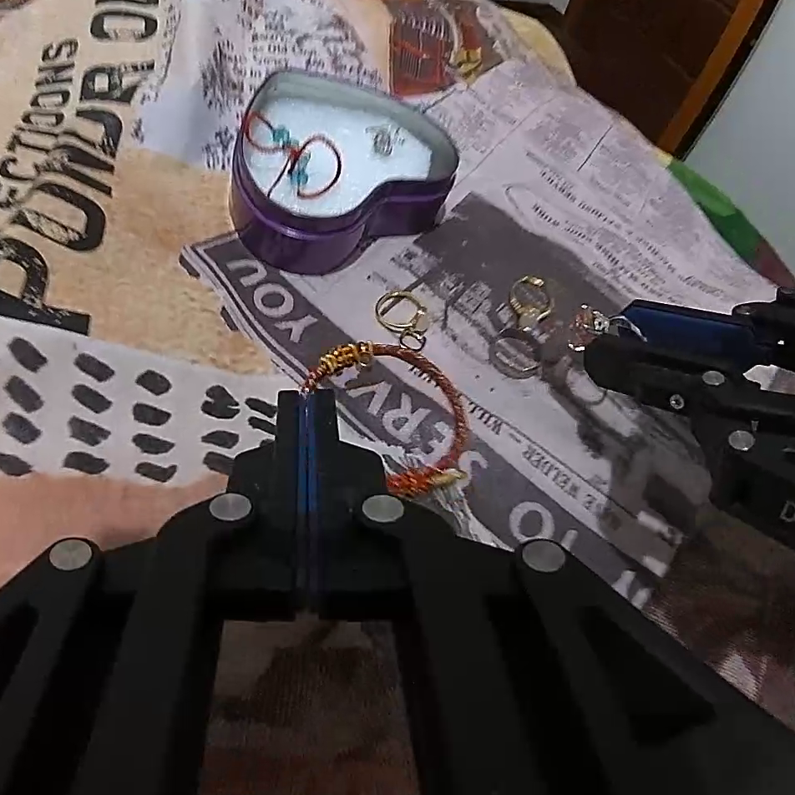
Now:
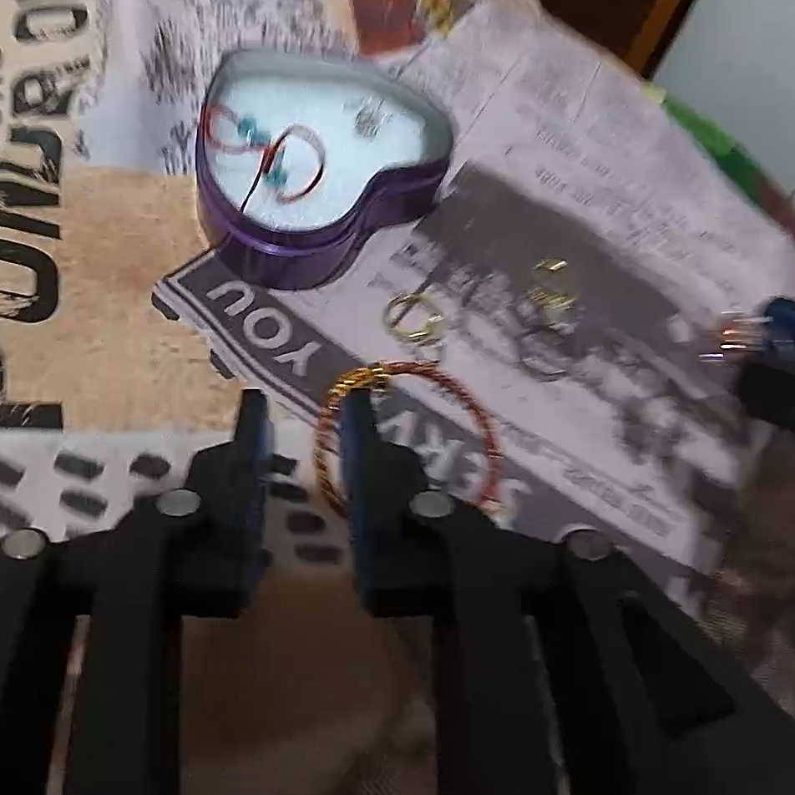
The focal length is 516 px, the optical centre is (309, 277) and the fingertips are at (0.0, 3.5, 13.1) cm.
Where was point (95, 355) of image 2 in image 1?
[125, 288]
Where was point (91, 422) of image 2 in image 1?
[112, 336]
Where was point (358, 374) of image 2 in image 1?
[346, 349]
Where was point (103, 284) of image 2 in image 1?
[140, 239]
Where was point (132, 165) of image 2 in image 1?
[178, 155]
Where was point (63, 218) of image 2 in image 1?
[115, 183]
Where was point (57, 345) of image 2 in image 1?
[94, 274]
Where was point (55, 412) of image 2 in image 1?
[84, 321]
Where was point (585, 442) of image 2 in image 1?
[547, 433]
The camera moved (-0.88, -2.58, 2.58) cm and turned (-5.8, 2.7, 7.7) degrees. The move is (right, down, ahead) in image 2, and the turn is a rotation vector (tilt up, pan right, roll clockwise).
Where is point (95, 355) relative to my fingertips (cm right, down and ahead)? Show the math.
Match in image 1: (125, 288)
Lens distortion: noticeable, but triangulation still works here
Corrected for the turn = (125, 288) rotated by (5.8, -2.7, -7.7) degrees = (97, 262)
Shift in y = 262 - 355 = -93 px
Pixels from centre = 262 - 277 = -15 px
Depth = (focal length · move down - pixels from centre · move ahead) / shift = (516 · (-2.58) - (-15) · 2.58) / (-93) = (-1331.28 - (-38.7)) / (-93) = -1292.58 / (-93) = 13.9 cm
Right of the camera ≈ -6.2 cm
Down from the camera ≈ 2.2 cm
From the fingertips = (right, down, depth) - fingertips = (-6.2, 2.2, 13.9) - (0.0, 3.5, 13.1) = (-6.2, -1.3, 0.8) cm
Between the fingers? no
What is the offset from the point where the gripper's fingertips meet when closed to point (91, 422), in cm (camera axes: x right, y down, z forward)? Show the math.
Match in image 1: (112, 336)
Lens distortion: too large to triangulate
Estimated depth ≈ 12.0 cm
Right of the camera ≈ -5.6 cm
Down from the camera ≈ 3.7 cm
From the fingertips = (right, down, depth) - fingertips = (-5.6, 3.7, 12.0) - (0.0, 3.5, 13.1) = (-5.6, 0.2, -1.1) cm
Between the fingers? no
